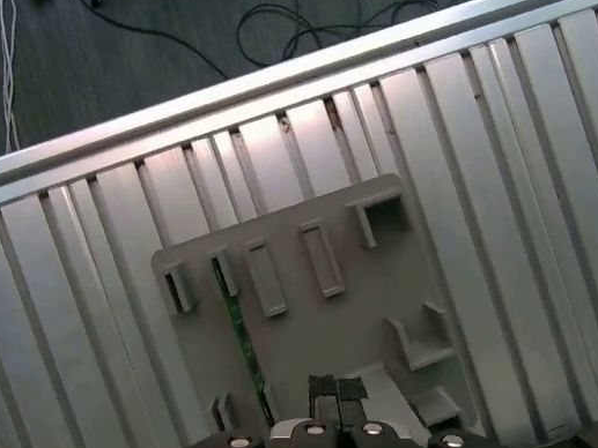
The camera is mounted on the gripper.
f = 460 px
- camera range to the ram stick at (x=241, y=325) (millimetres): 348
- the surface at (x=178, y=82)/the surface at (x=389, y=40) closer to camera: surface at (x=389, y=40)
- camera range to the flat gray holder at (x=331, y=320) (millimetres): 362
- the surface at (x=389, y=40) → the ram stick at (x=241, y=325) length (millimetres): 253
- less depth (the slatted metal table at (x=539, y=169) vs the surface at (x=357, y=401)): surface at (x=357, y=401)
